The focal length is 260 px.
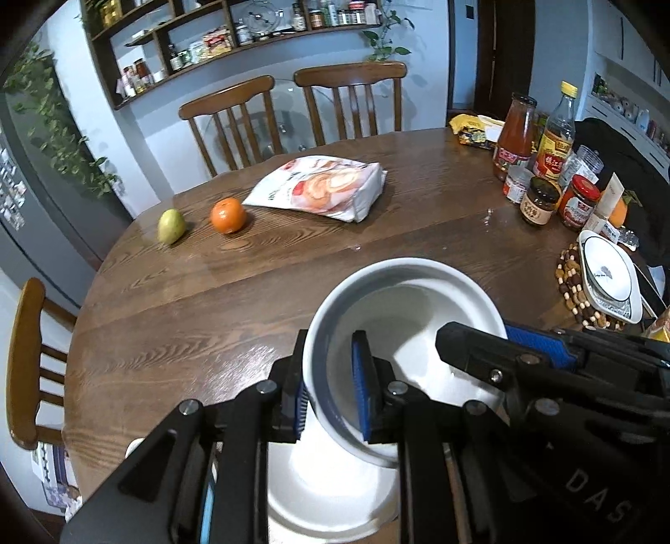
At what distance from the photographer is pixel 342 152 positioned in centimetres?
52.0

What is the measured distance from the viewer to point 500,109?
2305 millimetres

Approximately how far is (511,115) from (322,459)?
581mm

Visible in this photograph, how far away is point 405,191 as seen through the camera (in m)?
0.416

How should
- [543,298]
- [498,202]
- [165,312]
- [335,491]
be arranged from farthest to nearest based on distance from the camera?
[498,202] > [165,312] > [543,298] > [335,491]

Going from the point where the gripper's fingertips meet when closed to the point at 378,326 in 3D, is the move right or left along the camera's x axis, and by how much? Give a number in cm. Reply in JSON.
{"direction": "right", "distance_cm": 2.2}

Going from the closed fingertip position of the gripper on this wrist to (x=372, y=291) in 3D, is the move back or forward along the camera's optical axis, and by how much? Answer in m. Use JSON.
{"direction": "back", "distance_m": 0.020}

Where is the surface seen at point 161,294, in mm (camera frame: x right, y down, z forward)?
(-287, 34, 349)

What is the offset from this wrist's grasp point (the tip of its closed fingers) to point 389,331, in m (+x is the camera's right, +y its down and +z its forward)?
(0.028, -0.004, 0.003)

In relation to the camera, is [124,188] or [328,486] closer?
[328,486]

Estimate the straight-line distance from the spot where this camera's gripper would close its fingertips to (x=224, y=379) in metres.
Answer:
0.205

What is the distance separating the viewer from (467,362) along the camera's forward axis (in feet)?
0.276

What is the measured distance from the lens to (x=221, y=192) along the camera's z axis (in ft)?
1.615

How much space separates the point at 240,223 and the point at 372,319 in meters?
0.336

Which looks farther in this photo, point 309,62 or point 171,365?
point 309,62

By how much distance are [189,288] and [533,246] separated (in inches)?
21.34

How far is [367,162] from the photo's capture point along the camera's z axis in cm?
48.5

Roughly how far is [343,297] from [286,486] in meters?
0.225

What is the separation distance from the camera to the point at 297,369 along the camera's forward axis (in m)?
0.088

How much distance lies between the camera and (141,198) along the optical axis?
1070 mm

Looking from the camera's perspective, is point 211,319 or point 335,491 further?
point 211,319

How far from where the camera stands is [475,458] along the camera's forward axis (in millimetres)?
47

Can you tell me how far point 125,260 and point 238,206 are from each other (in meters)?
0.314

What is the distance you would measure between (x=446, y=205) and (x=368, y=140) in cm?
27.7

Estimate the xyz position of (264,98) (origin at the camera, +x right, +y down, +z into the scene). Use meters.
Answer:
(-0.308, -0.747, 0.872)

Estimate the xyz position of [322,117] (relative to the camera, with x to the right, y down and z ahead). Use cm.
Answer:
(-7.8, -84.3, 119.7)

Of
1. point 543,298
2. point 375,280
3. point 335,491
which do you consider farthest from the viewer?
point 543,298
